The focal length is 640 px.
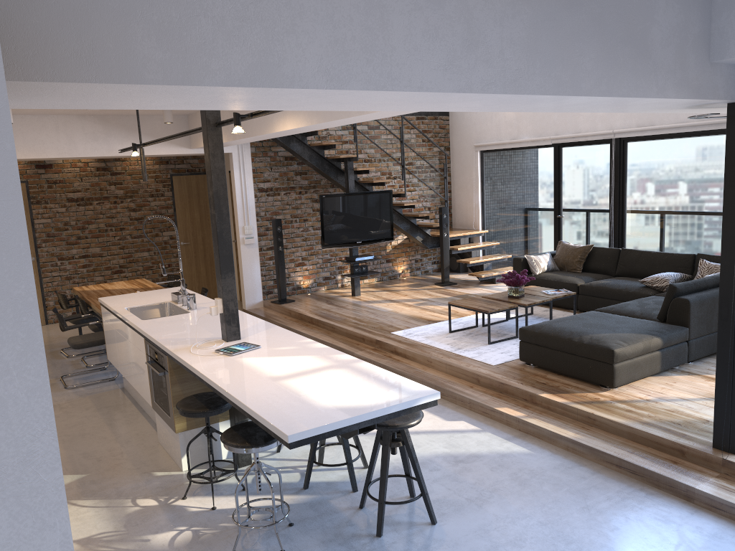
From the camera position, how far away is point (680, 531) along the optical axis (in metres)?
3.40

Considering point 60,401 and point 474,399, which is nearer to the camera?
point 474,399

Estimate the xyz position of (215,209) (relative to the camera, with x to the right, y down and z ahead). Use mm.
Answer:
(-983, -489, 4122)

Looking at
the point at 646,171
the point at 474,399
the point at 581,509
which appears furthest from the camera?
the point at 646,171

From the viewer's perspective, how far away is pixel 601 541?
335cm

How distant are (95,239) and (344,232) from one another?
391 cm

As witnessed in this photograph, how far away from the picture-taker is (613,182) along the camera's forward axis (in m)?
8.39

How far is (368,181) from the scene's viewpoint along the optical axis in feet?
30.4

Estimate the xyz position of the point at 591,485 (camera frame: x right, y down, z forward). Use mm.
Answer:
(1388, 1238, 3938)

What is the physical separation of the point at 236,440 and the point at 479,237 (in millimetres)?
7938

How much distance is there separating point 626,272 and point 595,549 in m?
5.10

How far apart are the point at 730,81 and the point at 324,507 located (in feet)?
10.8

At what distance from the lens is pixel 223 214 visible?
4.15m

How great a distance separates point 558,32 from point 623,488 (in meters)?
2.71

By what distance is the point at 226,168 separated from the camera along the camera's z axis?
1030 cm

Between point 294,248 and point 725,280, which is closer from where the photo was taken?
point 725,280

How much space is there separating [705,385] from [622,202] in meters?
3.94

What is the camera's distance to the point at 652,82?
3003mm

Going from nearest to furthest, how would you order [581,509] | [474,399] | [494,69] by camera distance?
[494,69] → [581,509] → [474,399]

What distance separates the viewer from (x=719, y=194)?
23.9 ft

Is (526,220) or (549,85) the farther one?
(526,220)

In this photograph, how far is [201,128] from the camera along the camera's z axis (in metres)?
4.30

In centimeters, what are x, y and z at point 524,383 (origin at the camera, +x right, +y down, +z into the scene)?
(129, 81, 524)
